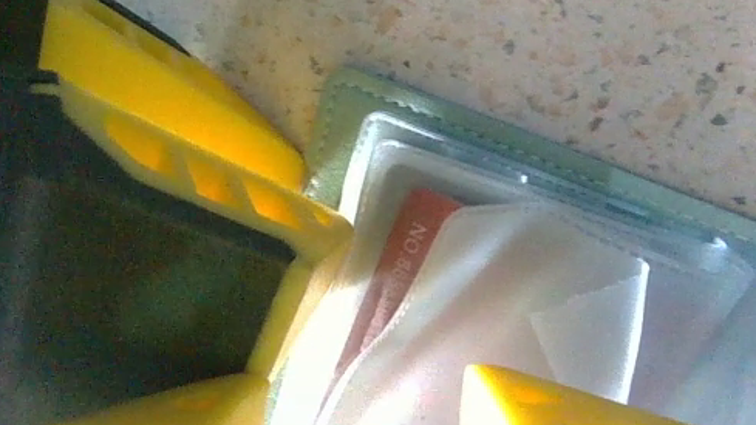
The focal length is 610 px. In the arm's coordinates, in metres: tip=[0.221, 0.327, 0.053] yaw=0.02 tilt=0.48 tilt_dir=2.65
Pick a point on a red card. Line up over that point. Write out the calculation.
Red card: at (391, 265)
Where the gripper would land: (432, 293)
Error right in the picture: about -0.009 m
Error up in the picture: about 0.004 m
Picture right, in the arm's axes = (cos(yaw), sin(yaw)) = (cos(0.02), sin(0.02)) = (1.000, 0.020)
Picture up, in the arm's axes = (-sin(yaw), cos(yaw)) = (-0.020, 1.000)
Move = error right * picture right + error up * picture up = -0.009 * (1.000, 0.020) + 0.004 * (-0.020, 1.000) = (-0.009, 0.004) m
New position = tip + move = (0.221, 0.327) + (-0.009, 0.004) = (0.212, 0.331) m
Distance to move = sqrt((-0.009)^2 + 0.004^2) = 0.010 m
Lined up before the move (within 0.02 m)? 0.010 < 0.02, so yes
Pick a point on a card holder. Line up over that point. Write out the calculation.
Card holder: at (469, 125)
Where the gripper would land: (432, 293)
Error right in the picture: about 0.007 m
Error up in the picture: about 0.036 m
Picture right, in the arm's axes = (cos(yaw), sin(yaw)) = (cos(0.02), sin(0.02)) = (1.000, 0.020)
Picture up, in the arm's axes = (-sin(yaw), cos(yaw)) = (-0.020, 1.000)
Move = error right * picture right + error up * picture up = 0.007 * (1.000, 0.020) + 0.036 * (-0.020, 1.000) = (0.006, 0.036) m
New position = tip + move = (0.221, 0.327) + (0.006, 0.036) = (0.227, 0.363) m
Distance to move = sqrt(0.006^2 + 0.036^2) = 0.036 m
Lined up before the move (within 0.02 m)? 0.036 >= 0.02, so no
